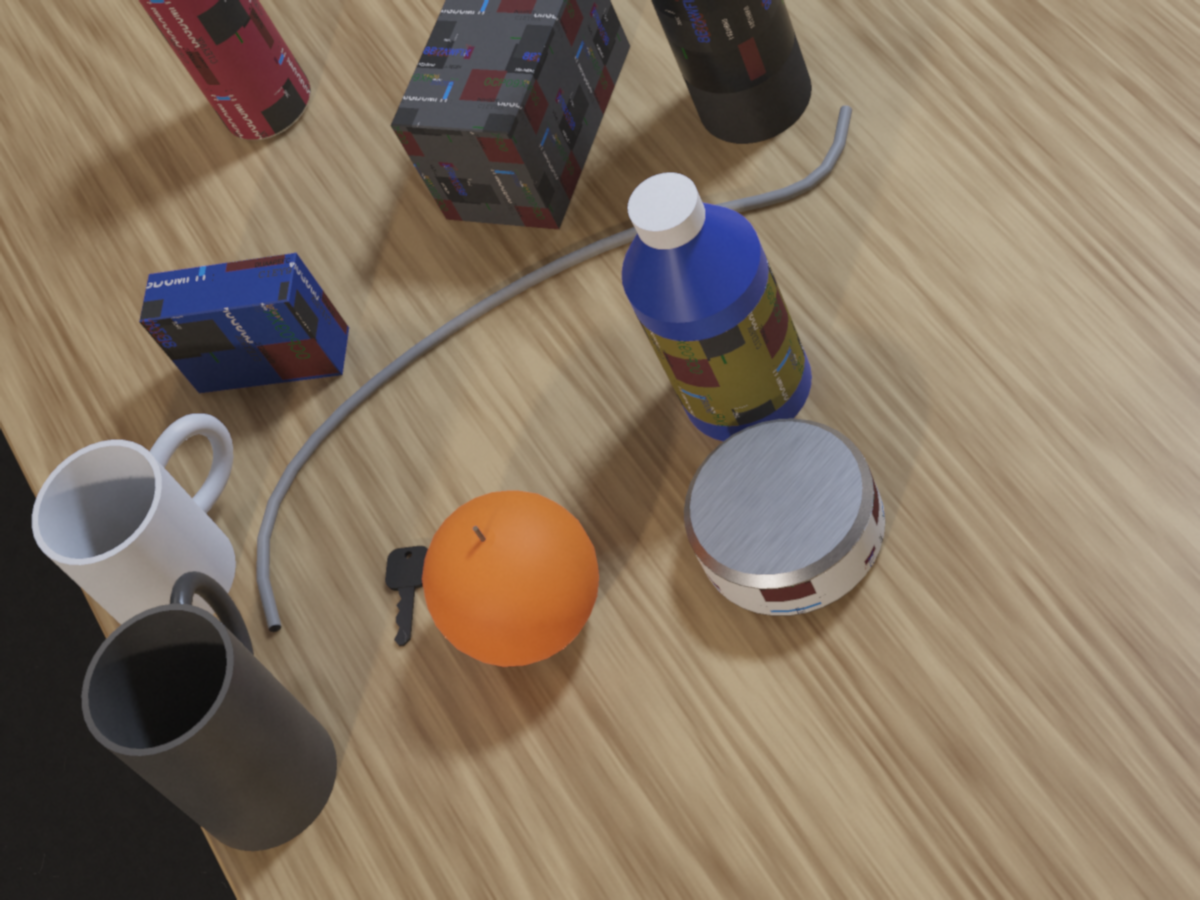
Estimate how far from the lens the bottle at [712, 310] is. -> Relative to the camera, the bottle at [712, 310] sits at a depth of 932 millimeters.
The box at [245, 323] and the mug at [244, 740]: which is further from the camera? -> Comparing the box at [245, 323] with the mug at [244, 740], the object at greater depth is the box.
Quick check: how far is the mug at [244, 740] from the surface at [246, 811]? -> The distance of the mug at [244, 740] from the surface at [246, 811] is about 47 millimeters.
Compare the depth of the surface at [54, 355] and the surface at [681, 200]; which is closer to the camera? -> Of the surface at [54, 355] and the surface at [681, 200], the camera is closer to the surface at [681, 200].
